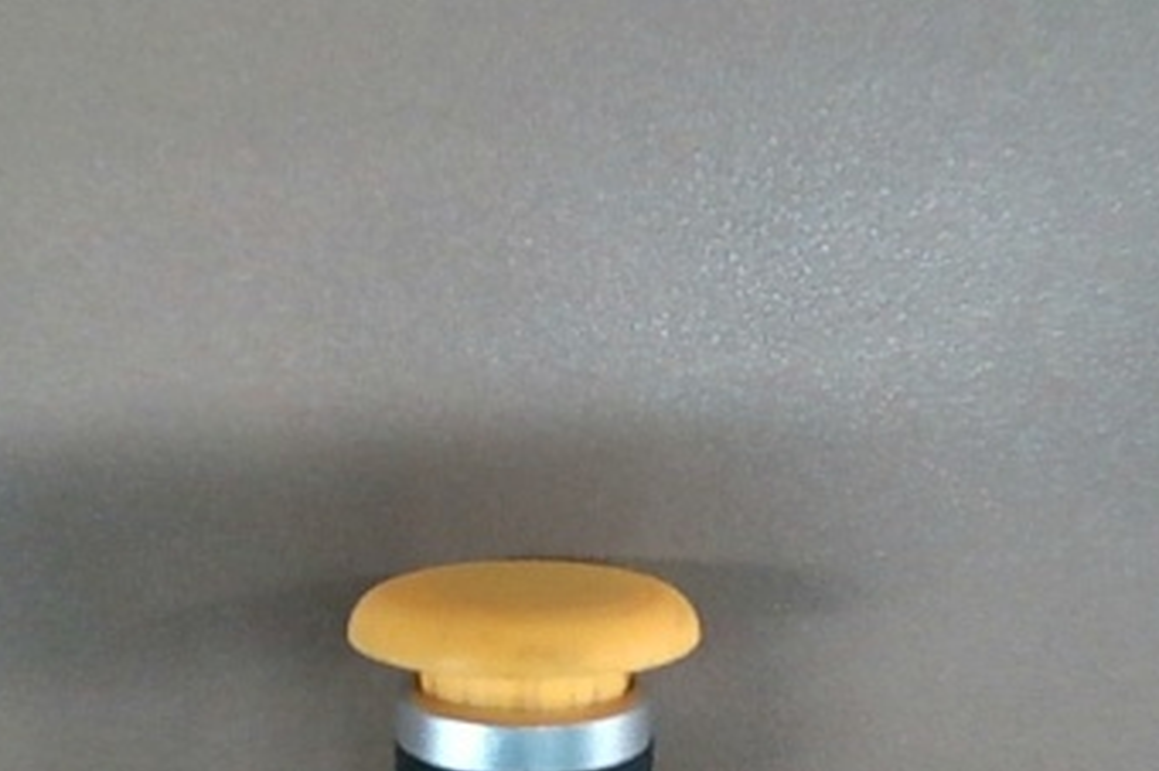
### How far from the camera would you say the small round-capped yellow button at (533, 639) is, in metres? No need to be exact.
It's 0.14 m away.

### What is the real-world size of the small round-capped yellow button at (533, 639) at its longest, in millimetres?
Estimated 38 mm.

